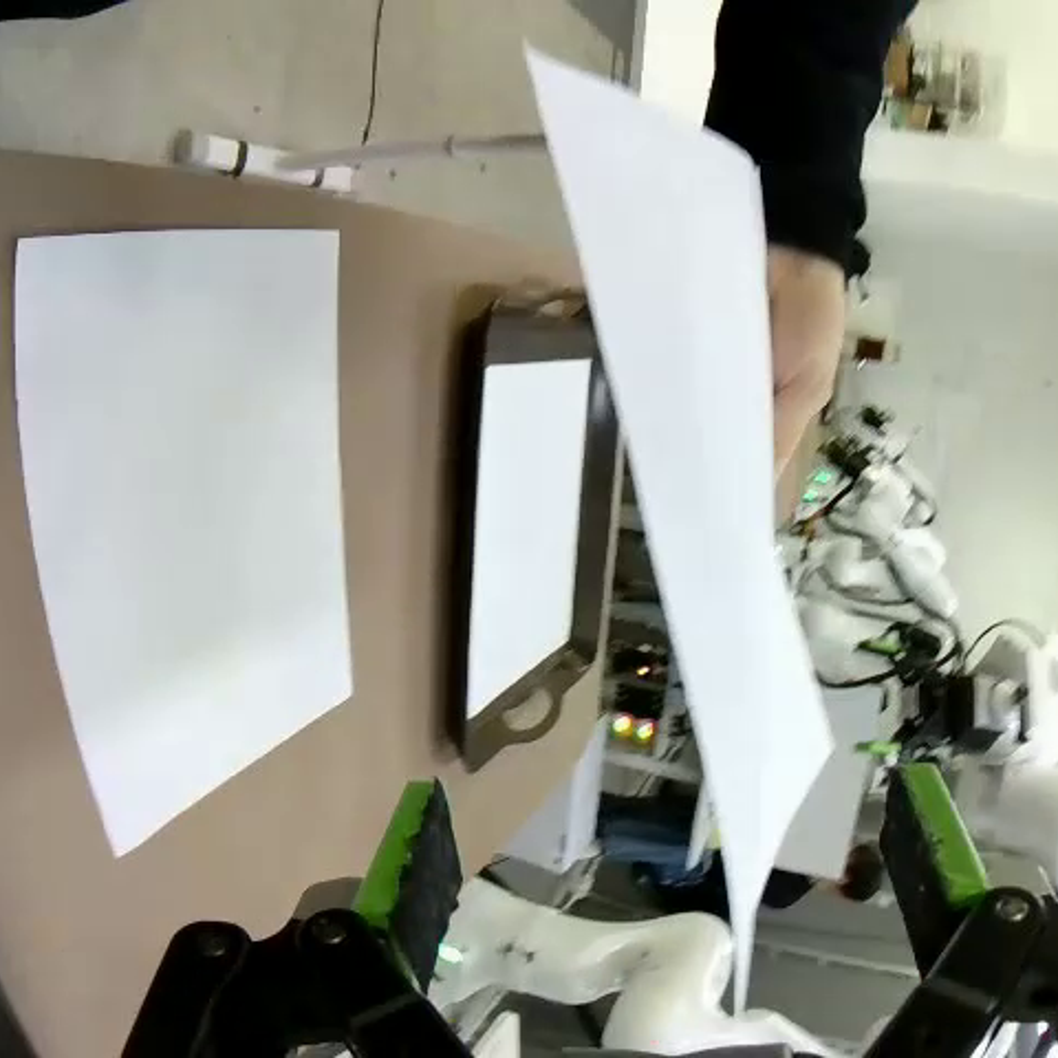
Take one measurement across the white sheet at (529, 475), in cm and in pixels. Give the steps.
Physical size ≈ 29.8 cm
Edges: (516, 680), (537, 362)
Size in the image = √((537 − 516)² + (680 − 362)²) = 319 px
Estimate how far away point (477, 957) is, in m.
0.87
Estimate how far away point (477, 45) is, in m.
1.84
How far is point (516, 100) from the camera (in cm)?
210.6
